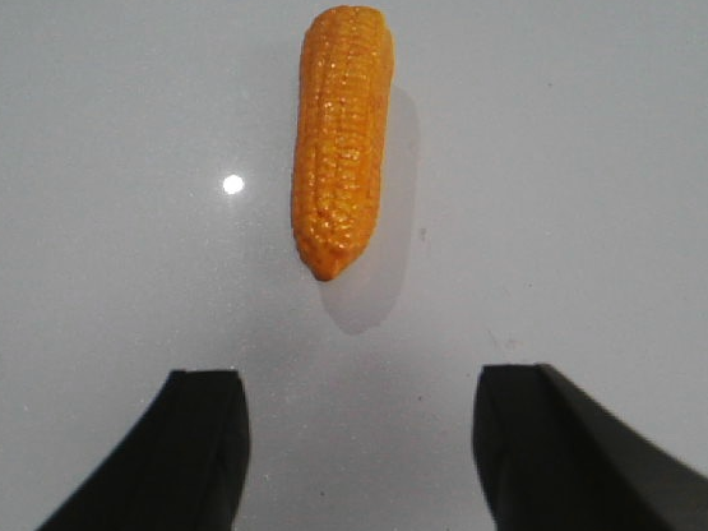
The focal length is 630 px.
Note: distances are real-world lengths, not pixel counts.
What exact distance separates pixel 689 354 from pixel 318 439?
6.18 inches

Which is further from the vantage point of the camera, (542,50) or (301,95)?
(542,50)

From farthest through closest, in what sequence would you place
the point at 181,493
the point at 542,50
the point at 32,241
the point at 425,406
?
1. the point at 542,50
2. the point at 32,241
3. the point at 425,406
4. the point at 181,493

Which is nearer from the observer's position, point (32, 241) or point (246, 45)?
point (32, 241)

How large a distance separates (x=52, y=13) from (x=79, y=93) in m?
0.065

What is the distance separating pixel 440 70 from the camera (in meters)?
0.330

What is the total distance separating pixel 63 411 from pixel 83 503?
21.5 cm

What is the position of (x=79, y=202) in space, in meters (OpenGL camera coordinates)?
(-0.136, 0.031, -0.311)

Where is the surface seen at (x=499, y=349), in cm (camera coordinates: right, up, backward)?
(6.2, -3.5, -27.0)

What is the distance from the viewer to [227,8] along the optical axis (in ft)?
1.170

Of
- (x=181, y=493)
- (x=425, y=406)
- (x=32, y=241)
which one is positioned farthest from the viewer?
(x=32, y=241)

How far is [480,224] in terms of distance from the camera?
0.293 metres

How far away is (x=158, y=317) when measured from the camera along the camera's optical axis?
0.935 feet

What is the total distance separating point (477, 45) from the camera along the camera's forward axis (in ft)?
1.098

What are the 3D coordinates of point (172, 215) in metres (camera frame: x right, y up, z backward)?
(-0.088, 0.025, -0.305)

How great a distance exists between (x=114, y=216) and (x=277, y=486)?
15.1cm

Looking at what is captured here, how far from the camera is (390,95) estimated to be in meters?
0.325

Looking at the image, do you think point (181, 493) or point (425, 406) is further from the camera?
point (425, 406)

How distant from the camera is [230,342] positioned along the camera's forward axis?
0.913 feet

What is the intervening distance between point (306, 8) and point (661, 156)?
20.3 centimetres

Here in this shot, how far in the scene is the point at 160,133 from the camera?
0.325m

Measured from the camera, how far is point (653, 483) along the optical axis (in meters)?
0.077

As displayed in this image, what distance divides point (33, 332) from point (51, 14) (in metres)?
0.195
